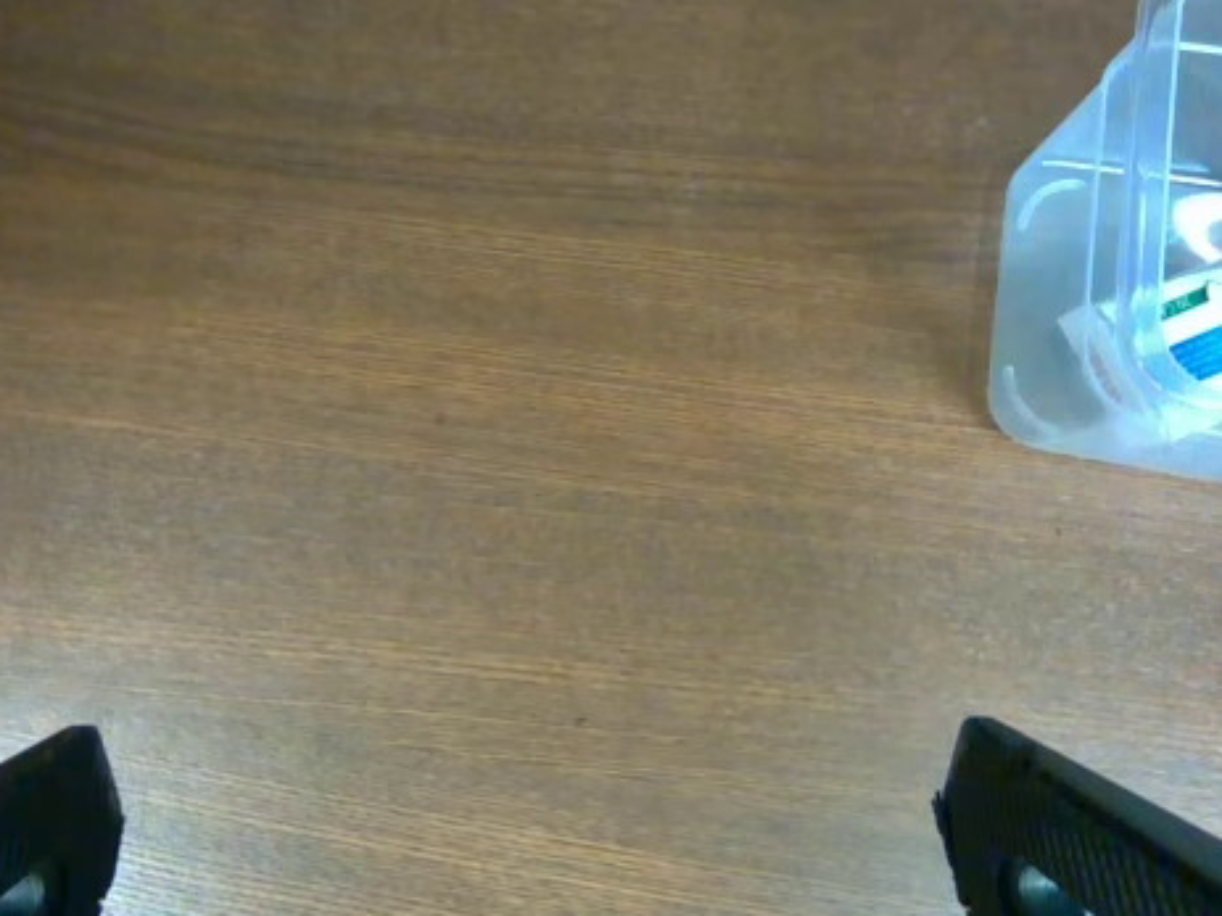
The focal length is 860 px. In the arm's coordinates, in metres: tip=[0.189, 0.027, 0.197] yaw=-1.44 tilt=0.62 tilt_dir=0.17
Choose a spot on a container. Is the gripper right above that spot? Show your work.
Container: pixel (1212, 149)
Spot straight below the gripper: (551, 660)
Error right in the picture ≈ 0.233 m
Error up in the picture ≈ 0.181 m
Picture right, in the arm's axes = (cos(yaw), sin(yaw)) = (cos(-1.44), sin(-1.44)) = (0.130, -0.991)
Picture up, in the arm's axes = (-sin(yaw), cos(yaw)) = (0.991, 0.130)
Move = error right × picture right + error up × picture up = 0.233 × (0.130, -0.991) + 0.181 × (0.991, 0.130) = (0.210, -0.207) m
Target = tip + move = (0.189, 0.027) + (0.210, -0.207) = (0.399, -0.180) m
Length of the move = √(0.210² + (-0.207)²) = 0.295 m
Lined up (within 0.02 m)? 0.295 ≥ 0.02, so no
